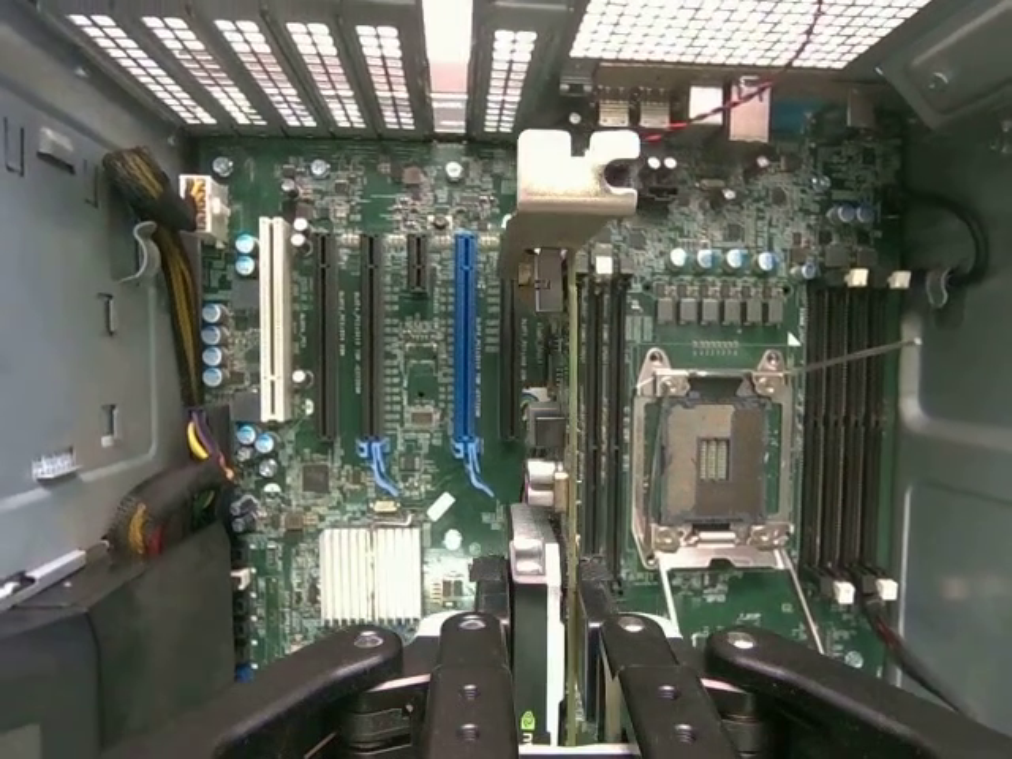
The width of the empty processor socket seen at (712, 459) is 7.8 cm.
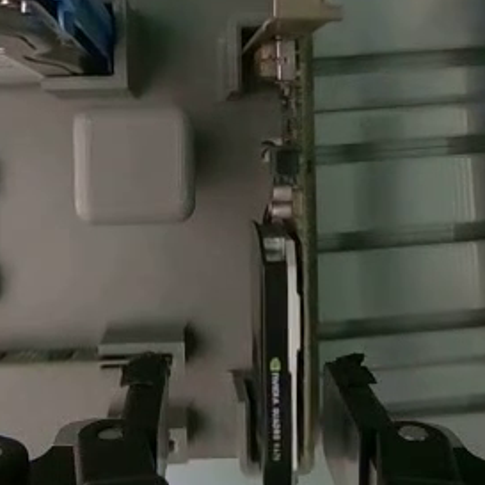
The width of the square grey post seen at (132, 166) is 2.9 cm.
